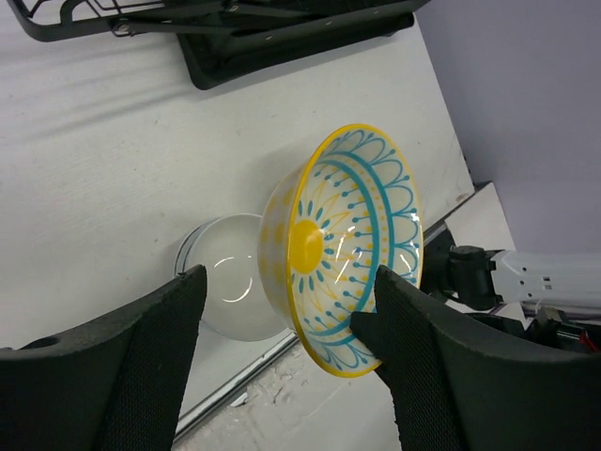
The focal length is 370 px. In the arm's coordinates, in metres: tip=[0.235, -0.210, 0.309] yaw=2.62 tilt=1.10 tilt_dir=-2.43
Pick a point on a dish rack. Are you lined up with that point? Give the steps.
Dish rack: at (230, 38)
Where the gripper would land if it went straight down: (284, 288)
Gap right in the picture ≈ 0.043 m (measured in the arm's xy plane; from this camera angle, the point appears left of the landing spot)
Gap up in the picture ≈ 0.244 m
Picture right, in the arm's axes = (cos(yaw), sin(yaw)) = (cos(2.62), sin(2.62)) = (-0.867, 0.498)
Picture up, in the arm's axes = (-sin(yaw), cos(yaw)) = (-0.498, -0.867)
Move = gap right × picture right + gap up × picture up = 0.043 × (-0.867, 0.498) + 0.244 × (-0.498, -0.867) = (-0.159, -0.190) m
Target = tip + move = (0.235, -0.210) + (-0.159, -0.190) = (0.076, -0.400) m
Length of the move = √((-0.159)² + (-0.190)²) = 0.248 m
Lined up (within 0.02 m)? 0.248 ≥ 0.02, so no
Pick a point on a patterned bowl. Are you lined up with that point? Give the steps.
Patterned bowl: at (341, 218)
Where the gripper would land if it went straight down: (284, 288)
Gap right in the picture ≈ 0.066 m
Gap up in the picture ≈ 0.042 m
Picture right, in the arm's axes = (cos(yaw), sin(yaw)) = (cos(2.62), sin(2.62)) = (-0.867, 0.498)
Picture up, in the arm's axes = (-sin(yaw), cos(yaw)) = (-0.498, -0.867)
Move = gap right × picture right + gap up × picture up = 0.066 × (-0.867, 0.498) + 0.042 × (-0.498, -0.867) = (-0.078, -0.004) m
Target = tip + move = (0.235, -0.210) + (-0.078, -0.004) = (0.157, -0.214) m
Length of the move = √((-0.078)² + (-0.004)²) = 0.078 m
Lined up (within 0.02 m)? 0.078 ≥ 0.02, so no
